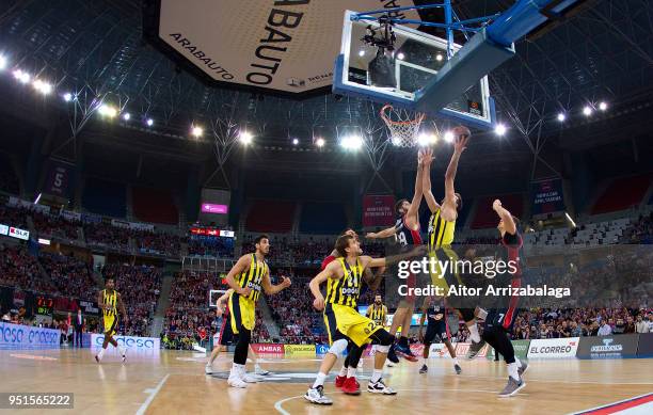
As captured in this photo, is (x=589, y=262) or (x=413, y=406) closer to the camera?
(x=413, y=406)

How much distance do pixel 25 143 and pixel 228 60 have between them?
27107mm

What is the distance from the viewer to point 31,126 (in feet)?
129

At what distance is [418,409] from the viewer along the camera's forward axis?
17.7ft

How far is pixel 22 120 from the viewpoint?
38562mm

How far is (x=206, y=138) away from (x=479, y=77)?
36164mm

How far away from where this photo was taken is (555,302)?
3278cm

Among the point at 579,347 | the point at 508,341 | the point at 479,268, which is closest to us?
the point at 508,341

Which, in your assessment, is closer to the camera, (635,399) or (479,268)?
(635,399)

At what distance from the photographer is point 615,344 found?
20.5 meters

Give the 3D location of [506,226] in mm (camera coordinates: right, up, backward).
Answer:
(2547, -272, -7406)

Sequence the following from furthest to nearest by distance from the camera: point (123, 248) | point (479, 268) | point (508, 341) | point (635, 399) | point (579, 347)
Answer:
1. point (123, 248)
2. point (579, 347)
3. point (479, 268)
4. point (508, 341)
5. point (635, 399)

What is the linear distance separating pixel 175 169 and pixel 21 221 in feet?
45.6

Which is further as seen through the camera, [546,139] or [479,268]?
[546,139]

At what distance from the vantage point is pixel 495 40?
375 inches

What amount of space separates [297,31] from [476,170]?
30.0 meters

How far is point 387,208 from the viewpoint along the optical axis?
4444cm

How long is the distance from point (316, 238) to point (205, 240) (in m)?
10.3

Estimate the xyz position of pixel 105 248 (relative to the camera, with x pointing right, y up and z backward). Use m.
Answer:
(-17.70, -3.24, -41.78)

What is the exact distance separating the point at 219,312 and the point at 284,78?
14407 mm

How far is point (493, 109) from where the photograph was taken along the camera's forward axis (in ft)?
38.4

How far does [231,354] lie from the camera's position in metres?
27.2

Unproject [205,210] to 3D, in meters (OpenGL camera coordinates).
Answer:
(-10.58, -0.28, -45.66)
